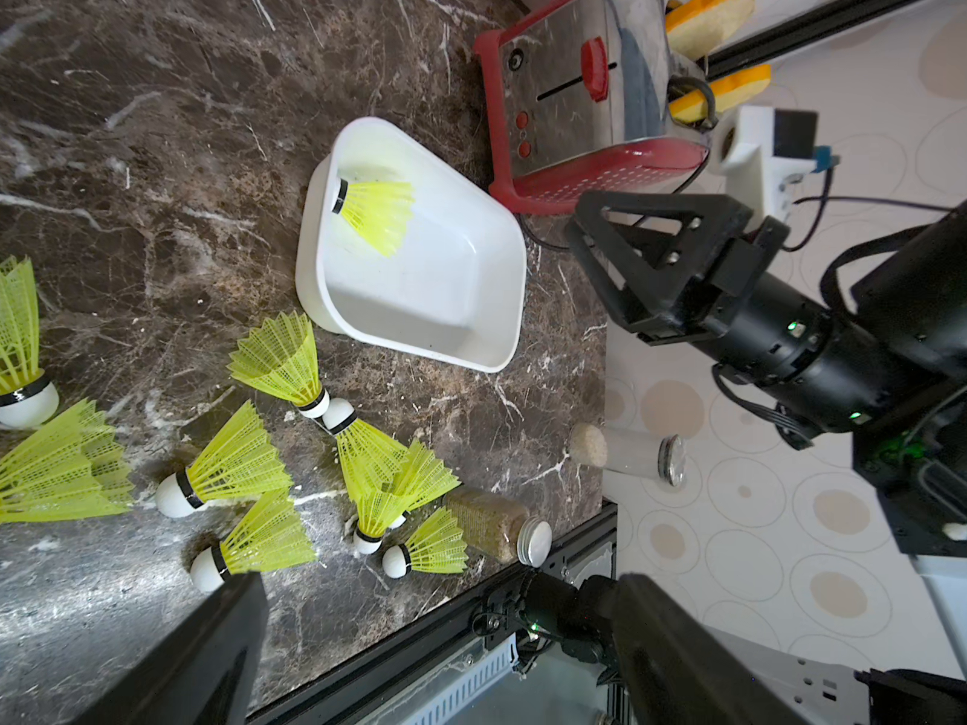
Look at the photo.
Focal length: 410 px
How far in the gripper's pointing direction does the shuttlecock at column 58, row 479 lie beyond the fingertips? Around 92 millimeters forward.
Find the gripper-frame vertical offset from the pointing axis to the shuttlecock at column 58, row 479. It's 51 millimeters down.
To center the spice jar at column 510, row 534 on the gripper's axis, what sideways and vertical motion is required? Move the gripper 73 millimeters right and 238 millimeters down.
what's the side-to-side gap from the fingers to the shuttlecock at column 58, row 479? Something like 188 millimeters left.
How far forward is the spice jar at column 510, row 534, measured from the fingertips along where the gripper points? It's 225 millimeters.
